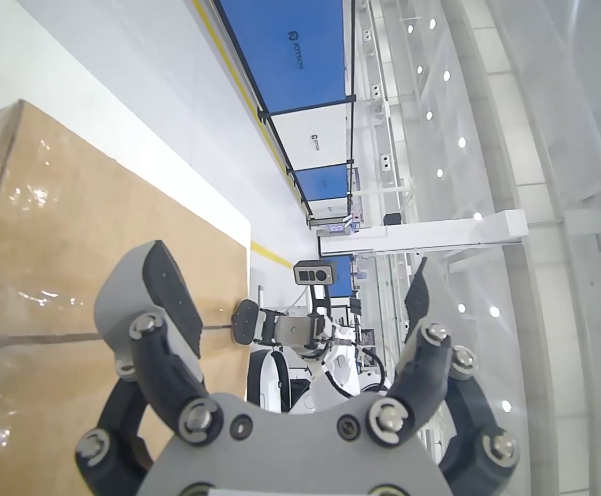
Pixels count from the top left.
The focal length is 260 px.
Input: Tell me the distance between the camera and the spot at pixel (x=112, y=252).
(1) 10.5 cm
(2) 16.7 cm
Output: (2) 16.7 cm
Input: Quick one: depth of the spot at pixel (x=86, y=301)?
(1) 10.0 cm
(2) 14.7 cm
(3) 6.8 cm
(4) 4.7 cm
Output: (2) 14.7 cm
Input: closer to camera: the spot at pixel (x=444, y=97) or the spot at pixel (x=103, y=1)?
(1) the spot at pixel (x=103, y=1)
(2) the spot at pixel (x=444, y=97)
Output: (1) the spot at pixel (x=103, y=1)
Input: What's the camera depth reading for the spot at pixel (x=260, y=195)?
(1) 294.5 cm
(2) 169.2 cm
Output: (1) 294.5 cm
Input: Checking: how far is the spot at pixel (x=112, y=96) from my camera right now?
(1) 20.4 cm
(2) 35.3 cm
(3) 11.8 cm
Output: (2) 35.3 cm
Input: From the camera's point of view, is the spot at pixel (x=434, y=29) more than 400 cm away?
(1) No
(2) Yes
Output: (2) Yes
